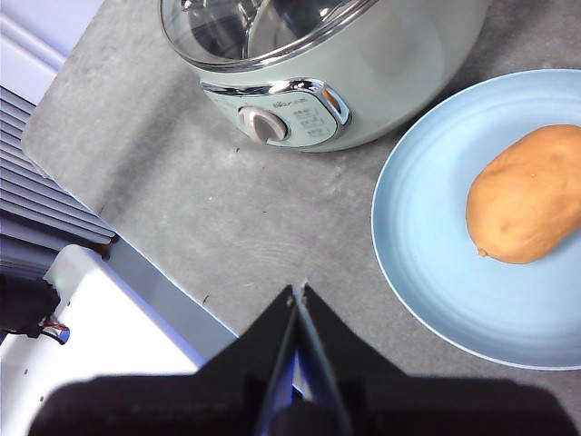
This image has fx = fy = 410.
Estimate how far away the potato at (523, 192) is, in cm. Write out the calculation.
Real size ≈ 7.6 cm
Opposite edges: (523, 137), (523, 262)
Apparent size = 262 - 137 = 125 px
Distance = focal length × real size / apparent size = 410 × 7.6 / 125 = 24.9 cm
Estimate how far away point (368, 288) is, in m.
0.32
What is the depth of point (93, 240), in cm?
154.9
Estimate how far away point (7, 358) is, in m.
0.51
